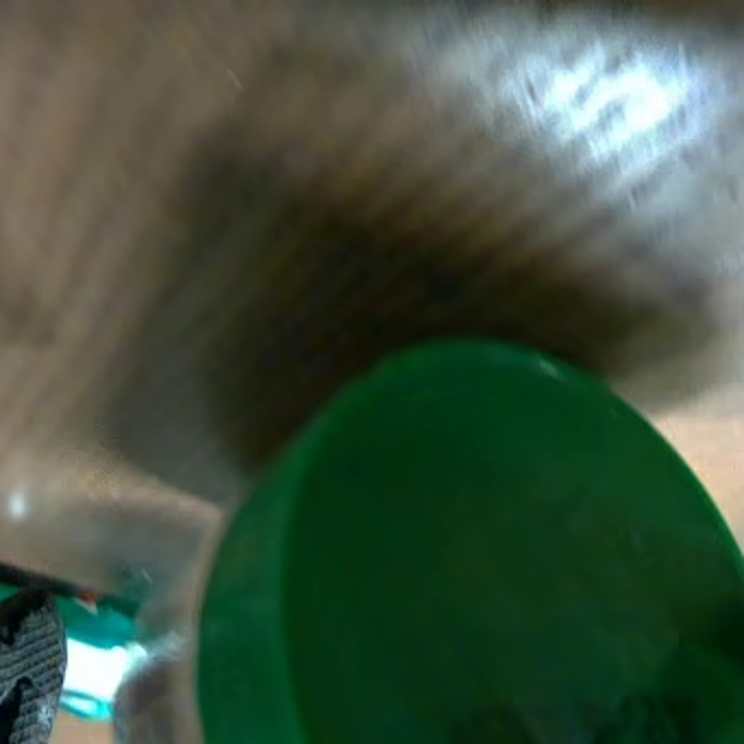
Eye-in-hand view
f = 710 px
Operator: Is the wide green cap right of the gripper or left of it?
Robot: Right
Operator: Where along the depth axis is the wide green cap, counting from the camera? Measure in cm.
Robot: 7.7 centimeters
